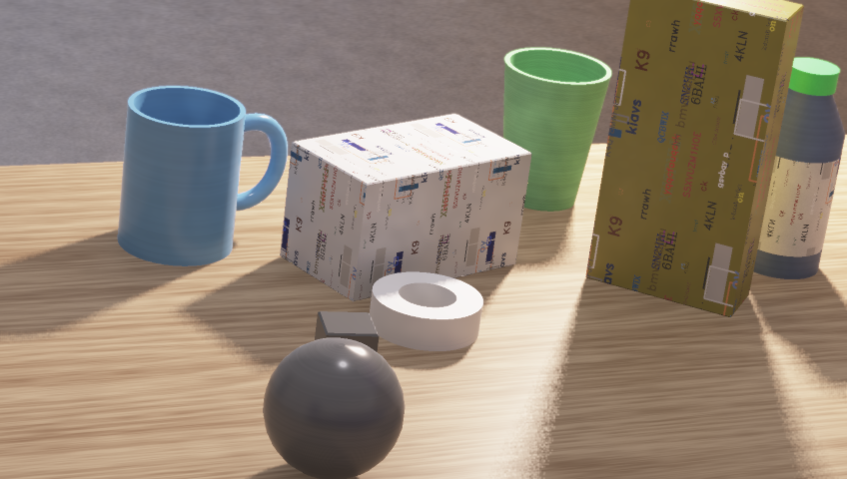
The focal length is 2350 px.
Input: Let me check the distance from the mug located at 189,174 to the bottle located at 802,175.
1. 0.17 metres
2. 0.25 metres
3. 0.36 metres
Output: 3
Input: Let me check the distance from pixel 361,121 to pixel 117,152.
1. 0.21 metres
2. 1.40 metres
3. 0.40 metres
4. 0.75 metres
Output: 3
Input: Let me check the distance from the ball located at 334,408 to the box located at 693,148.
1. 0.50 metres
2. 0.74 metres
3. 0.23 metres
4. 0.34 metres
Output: 4
